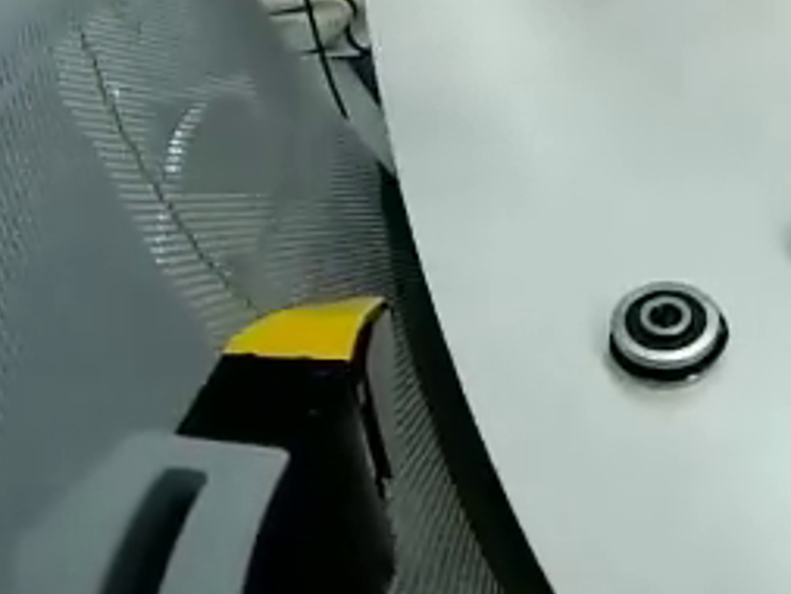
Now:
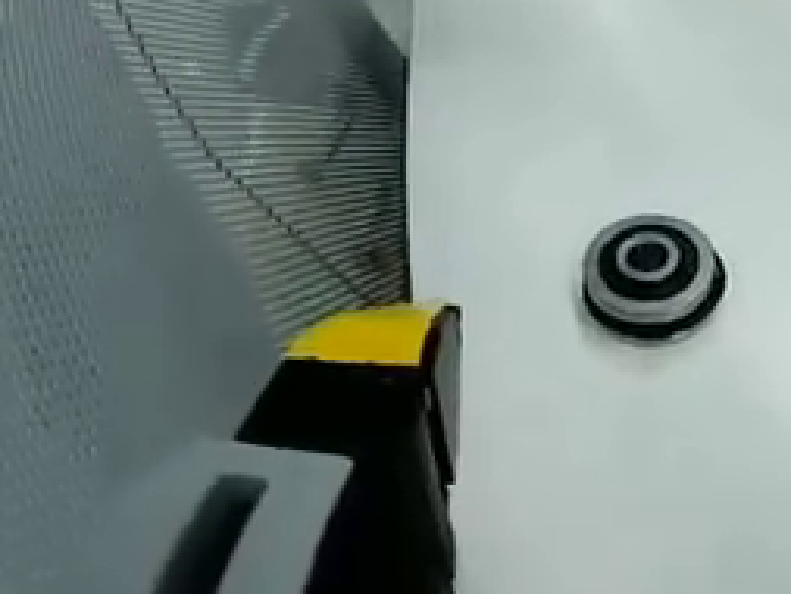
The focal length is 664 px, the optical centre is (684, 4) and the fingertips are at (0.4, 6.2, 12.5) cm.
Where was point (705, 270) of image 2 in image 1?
[711, 323]
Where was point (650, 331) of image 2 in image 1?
[670, 376]
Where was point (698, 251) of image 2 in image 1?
[704, 308]
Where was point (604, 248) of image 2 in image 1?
[629, 310]
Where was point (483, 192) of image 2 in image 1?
[492, 273]
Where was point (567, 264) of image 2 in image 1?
[589, 324]
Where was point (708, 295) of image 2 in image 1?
[715, 343]
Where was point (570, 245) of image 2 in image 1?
[589, 309]
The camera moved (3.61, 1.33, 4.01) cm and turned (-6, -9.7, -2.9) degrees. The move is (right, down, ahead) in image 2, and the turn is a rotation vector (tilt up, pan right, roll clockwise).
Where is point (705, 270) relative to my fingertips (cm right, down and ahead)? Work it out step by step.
Match in image 1: (711, 323)
Lens distortion: noticeable, but triangulation still works here
With the camera's turn undone = (711, 323) rotated by (6, 9.7, 2.9) degrees = (808, 250)
Disparity in x = 808 - 705 = 103 px
Pixels from centre = 808 - 684 = 124 px
Depth = (focal length × move right - pixels from centre × move ahead) / disparity = (664 × 3.61 - 124 × 4.01) / 103 = (2397.04 - 497.24) / 103 = 1899.8 / 103 = 18.4 cm
Right of the camera ≈ 0.6 cm
Down from the camera ≈ 7.8 cm
From the fingertips = (right, down, depth) - fingertips = (0.6, 7.8, 18.4) - (0.4, 6.2, 12.5) = (0.2, 1.6, 5.9) cm
Is that point where the fingertips would close? no
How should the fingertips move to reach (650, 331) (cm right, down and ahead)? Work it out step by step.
Match in image 1: (670, 376)
Lens distortion: noticeable, but triangulation still works here
With the camera's turn undone = (670, 376) rotated by (6, 9.7, 2.9) degrees = (765, 294)
Disparity in x = 765 - 650 = 115 px
Pixels from centre = 765 - 684 = 81 px
Depth = (focal length × move right - pixels from centre × move ahead) / disparity = (664 × 3.61 - 81 × 4.01) / 115 = (2397.04 - 324.81) / 115 = 2072.23 / 115 = 18.0 cm
Right of the camera ≈ -1.0 cm
Down from the camera ≈ 9.7 cm
From the fingertips = (right, down, depth) - fingertips = (-1.0, 9.7, 18.0) - (0.4, 6.2, 12.5) = (-1.4, 3.5, 5.5) cm
Is that point where the fingertips would close? no
